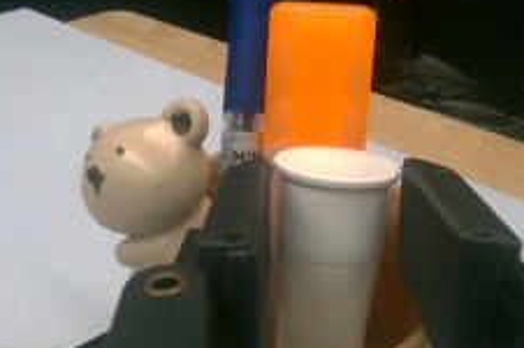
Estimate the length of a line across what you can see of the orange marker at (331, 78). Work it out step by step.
Physical size: about 2.5 cm
Edge pixels: (268, 75), (369, 81)
Size in pixels = sqrt((369 - 268)^2 + (81 - 75)^2) = 101 px
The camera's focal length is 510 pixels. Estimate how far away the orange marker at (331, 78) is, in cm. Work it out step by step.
Distance = focal length * physical size / size in pixels = 510 * 2.5 / 101 = 12.6 cm
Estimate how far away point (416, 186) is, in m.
0.081
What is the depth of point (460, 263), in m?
0.068
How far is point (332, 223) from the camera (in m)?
0.086
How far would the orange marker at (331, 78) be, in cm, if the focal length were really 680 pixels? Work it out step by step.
Distance = focal length * physical size / size in pixels = 680 * 2.5 / 101 = 16.8 cm
